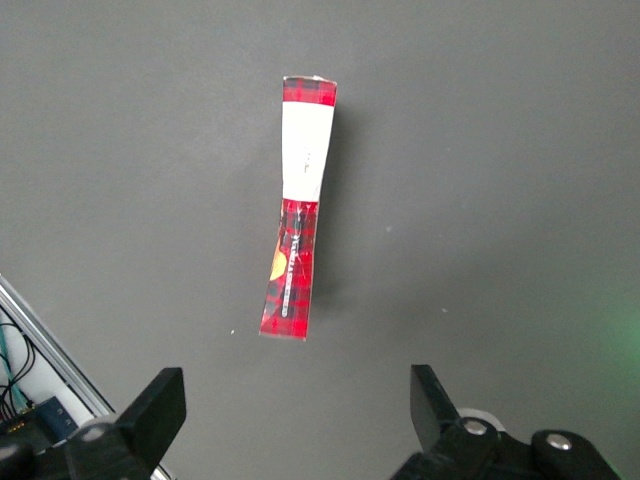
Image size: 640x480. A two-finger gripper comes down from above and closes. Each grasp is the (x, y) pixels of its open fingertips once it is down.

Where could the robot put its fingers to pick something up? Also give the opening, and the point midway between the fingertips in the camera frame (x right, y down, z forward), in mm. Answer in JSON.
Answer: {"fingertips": [[270, 209], [330, 216]], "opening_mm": 52, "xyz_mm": [-19, -28, 337]}

